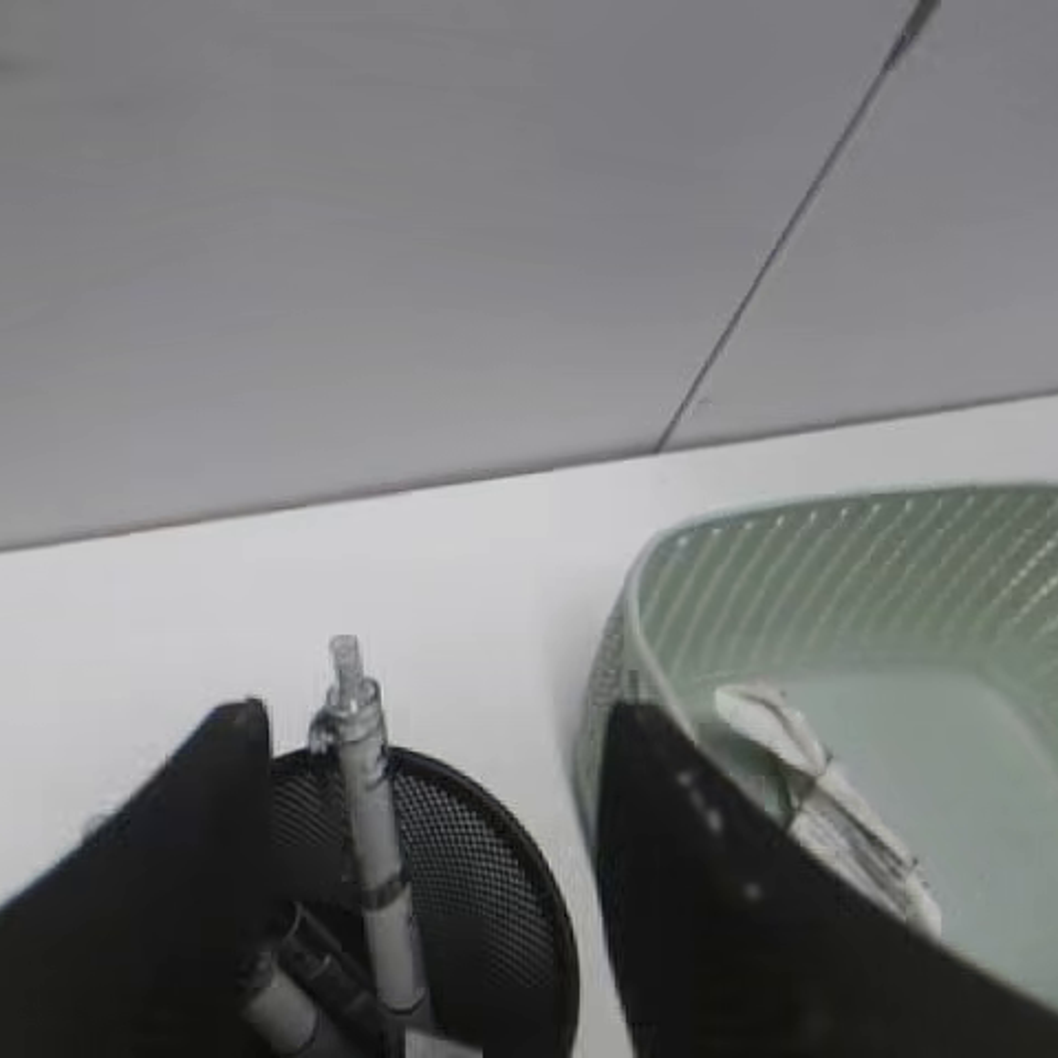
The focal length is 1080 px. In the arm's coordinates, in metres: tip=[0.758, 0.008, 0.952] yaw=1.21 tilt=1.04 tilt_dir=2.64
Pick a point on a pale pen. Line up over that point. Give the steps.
Pale pen: pixel (373, 862)
Where the gripper would land: (290, 1002)
Gap right in the image: about 0.014 m
Gap up in the image: about 0.026 m
Image right, in the arm's axes = (cos(yaw), sin(yaw)) = (cos(1.21), sin(1.21)) = (0.353, 0.936)
Image up, in the arm's axes = (-sin(yaw), cos(yaw)) = (-0.936, 0.353)
Move = gap right * image right + gap up * image up = 0.014 * (0.353, 0.936) + 0.026 * (-0.936, 0.353) = (-0.019, 0.022) m
Target = tip + move = (0.758, 0.008) + (-0.019, 0.022) = (0.739, 0.030) m
Distance to move = sqrt((-0.019)^2 + 0.022^2) = 0.029 m
Lined up already (within 0.02 m)? 0.029 >= 0.02, so no
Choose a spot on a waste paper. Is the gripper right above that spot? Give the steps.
Waste paper: pixel (821, 801)
Where the gripper would land: (290, 1002)
Gap right in the image: about 0.160 m
Gap up in the image: about 0.077 m
Image right, in the arm's axes = (cos(yaw), sin(yaw)) = (cos(1.21), sin(1.21)) = (0.353, 0.936)
Image up, in the arm's axes = (-sin(yaw), cos(yaw)) = (-0.936, 0.353)
Move = gap right * image right + gap up * image up = 0.160 * (0.353, 0.936) + 0.077 * (-0.936, 0.353) = (-0.016, 0.177) m
Target = tip + move = (0.758, 0.008) + (-0.016, 0.177) = (0.742, 0.185) m
Distance to move = sqrt((-0.016)^2 + 0.177^2) = 0.178 m
Lined up (within 0.02 m)? 0.178 >= 0.02, so no
